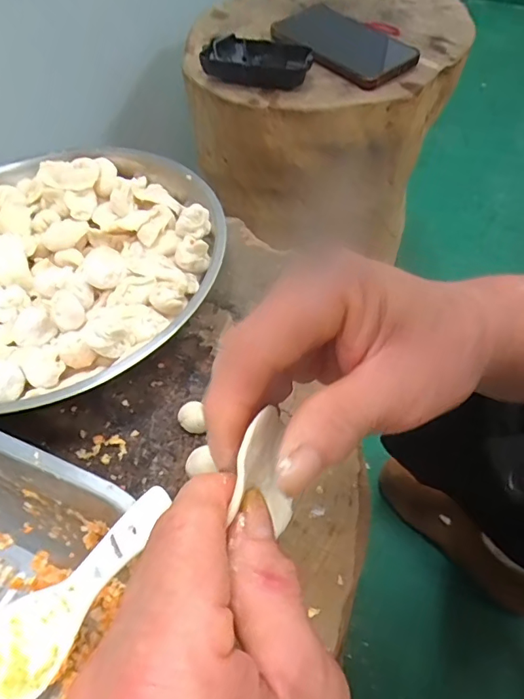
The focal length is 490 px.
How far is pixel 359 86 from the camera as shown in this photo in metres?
0.505

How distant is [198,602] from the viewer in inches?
4.22

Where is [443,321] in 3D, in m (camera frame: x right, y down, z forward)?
(0.059, -0.009, 0.158)

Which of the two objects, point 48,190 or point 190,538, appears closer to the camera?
point 190,538

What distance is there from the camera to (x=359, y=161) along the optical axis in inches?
21.68

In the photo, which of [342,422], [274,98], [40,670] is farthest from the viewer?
[274,98]

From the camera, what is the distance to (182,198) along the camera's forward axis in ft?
1.403

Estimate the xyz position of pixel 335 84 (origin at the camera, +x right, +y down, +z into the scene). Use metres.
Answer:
(0.078, -0.279, 0.513)

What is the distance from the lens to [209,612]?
106 mm

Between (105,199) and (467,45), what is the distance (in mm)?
456

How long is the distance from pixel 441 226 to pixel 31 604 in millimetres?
997

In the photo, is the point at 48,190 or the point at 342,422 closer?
the point at 342,422

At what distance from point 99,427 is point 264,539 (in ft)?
0.662

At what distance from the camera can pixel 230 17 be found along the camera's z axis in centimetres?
62.6

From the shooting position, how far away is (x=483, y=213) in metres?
1.080

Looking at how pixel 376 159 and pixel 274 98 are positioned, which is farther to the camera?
pixel 376 159

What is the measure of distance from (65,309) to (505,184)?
1.142m

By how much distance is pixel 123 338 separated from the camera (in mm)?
310

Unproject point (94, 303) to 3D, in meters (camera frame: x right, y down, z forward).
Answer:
(-0.118, -0.032, 0.345)

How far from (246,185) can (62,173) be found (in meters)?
0.243

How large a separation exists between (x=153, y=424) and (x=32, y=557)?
0.320 ft

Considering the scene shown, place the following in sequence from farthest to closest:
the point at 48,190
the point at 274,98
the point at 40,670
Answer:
1. the point at 274,98
2. the point at 48,190
3. the point at 40,670

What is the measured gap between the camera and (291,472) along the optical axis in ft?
0.447
